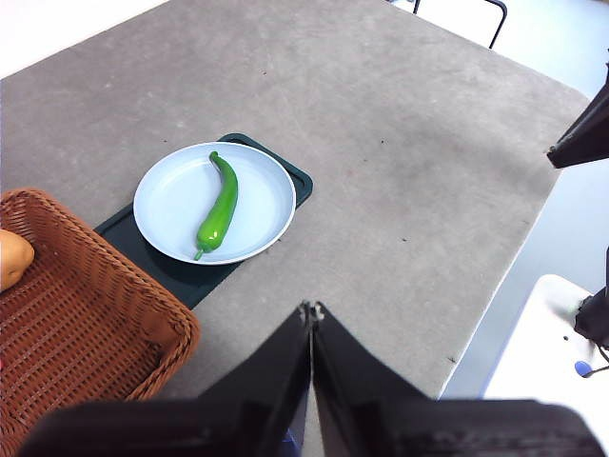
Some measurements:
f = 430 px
If the pepper were picked up and set down at the basket located at (91, 328), it would have traveled across the image to the left.
The answer for where the basket located at (91, 328) is vertically in the image relative to the plate located at (176, 194) is down.
to get centred horizontally in the frame, the plate located at (176, 194) needs to go right.
